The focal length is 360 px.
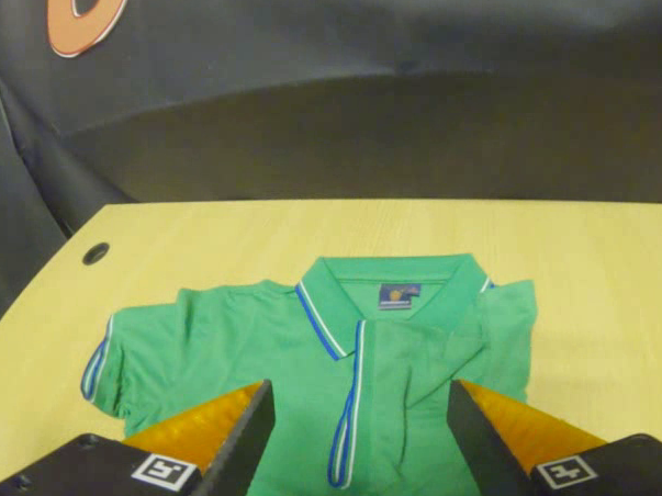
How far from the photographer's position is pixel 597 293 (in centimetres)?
25.4

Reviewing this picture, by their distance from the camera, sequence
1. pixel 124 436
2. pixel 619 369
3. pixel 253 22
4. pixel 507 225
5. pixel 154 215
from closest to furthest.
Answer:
pixel 619 369, pixel 124 436, pixel 253 22, pixel 507 225, pixel 154 215

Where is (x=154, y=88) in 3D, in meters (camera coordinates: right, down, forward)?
(-0.235, -0.229, 0.369)

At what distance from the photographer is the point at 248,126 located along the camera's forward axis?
38.7cm

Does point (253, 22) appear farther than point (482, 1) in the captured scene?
Yes

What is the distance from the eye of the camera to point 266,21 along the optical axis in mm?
277

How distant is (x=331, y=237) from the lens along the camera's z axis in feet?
1.327

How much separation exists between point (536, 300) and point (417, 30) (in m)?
0.292

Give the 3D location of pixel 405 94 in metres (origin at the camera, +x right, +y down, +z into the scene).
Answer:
(0.069, -0.167, 0.303)

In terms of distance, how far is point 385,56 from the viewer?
274mm

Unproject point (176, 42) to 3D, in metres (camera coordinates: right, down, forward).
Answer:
(-0.189, -0.269, 0.315)

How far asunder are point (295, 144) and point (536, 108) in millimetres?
269

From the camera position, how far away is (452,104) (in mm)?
297

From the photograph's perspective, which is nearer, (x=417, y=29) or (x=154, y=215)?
(x=417, y=29)

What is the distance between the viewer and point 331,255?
0.380m

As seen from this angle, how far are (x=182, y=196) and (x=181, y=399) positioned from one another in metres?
0.391

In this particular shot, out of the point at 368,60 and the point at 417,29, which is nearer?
the point at 417,29

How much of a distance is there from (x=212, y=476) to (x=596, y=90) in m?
0.399

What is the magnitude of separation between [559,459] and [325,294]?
0.263 m

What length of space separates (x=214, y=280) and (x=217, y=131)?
20.8 centimetres

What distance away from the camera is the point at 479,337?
0.241 metres

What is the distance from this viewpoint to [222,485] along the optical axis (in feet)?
0.250

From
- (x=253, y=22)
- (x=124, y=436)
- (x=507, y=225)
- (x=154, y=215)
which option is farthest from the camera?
(x=154, y=215)
